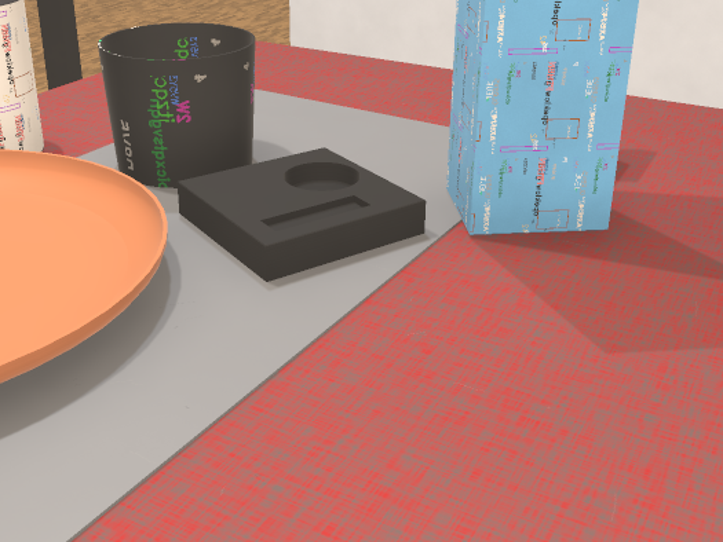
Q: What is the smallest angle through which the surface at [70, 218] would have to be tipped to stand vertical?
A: 90 deg
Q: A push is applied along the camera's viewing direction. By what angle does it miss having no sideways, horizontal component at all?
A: 62 deg
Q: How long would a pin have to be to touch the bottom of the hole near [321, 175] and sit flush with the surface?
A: 1 centimeter
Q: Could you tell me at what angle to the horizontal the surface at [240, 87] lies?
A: 87 deg
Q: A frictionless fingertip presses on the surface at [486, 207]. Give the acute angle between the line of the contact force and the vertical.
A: 90 deg
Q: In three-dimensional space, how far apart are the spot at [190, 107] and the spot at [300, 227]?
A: 12 centimeters
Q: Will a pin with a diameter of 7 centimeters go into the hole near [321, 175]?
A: no
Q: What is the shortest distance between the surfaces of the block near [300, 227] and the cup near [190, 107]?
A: 3 centimeters
